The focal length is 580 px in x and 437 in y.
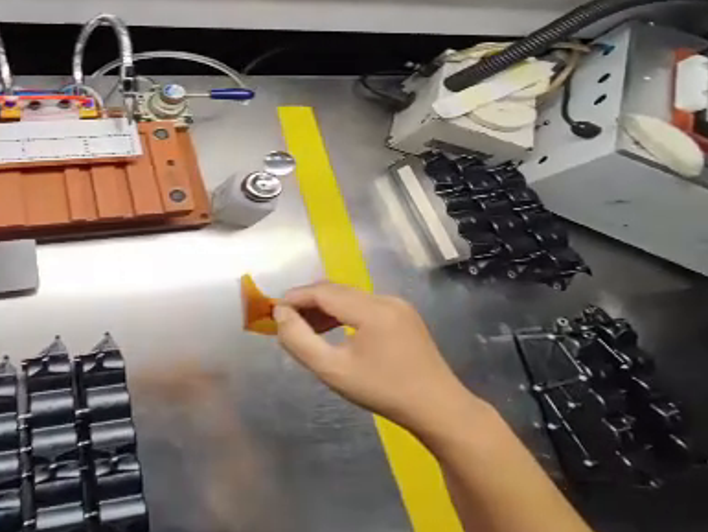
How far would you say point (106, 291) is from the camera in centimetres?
57.1

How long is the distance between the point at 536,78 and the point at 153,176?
502mm

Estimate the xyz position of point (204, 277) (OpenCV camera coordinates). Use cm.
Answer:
(-15.4, 2.3, 62.9)

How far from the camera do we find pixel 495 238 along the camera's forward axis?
0.741 metres

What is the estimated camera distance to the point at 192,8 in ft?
1.627

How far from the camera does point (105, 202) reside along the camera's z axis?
51.4cm

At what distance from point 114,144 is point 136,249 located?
17.5 cm

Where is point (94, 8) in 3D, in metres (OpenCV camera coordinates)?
(-0.228, -0.311, 0.454)

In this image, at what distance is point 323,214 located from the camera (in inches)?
27.90

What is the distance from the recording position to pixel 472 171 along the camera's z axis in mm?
753

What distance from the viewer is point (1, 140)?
0.450 m

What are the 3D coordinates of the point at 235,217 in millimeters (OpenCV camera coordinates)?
(-119, -60, 624)

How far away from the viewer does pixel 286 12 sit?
21.27 inches

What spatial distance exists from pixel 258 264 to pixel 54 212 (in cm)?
25.0

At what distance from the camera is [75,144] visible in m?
0.487
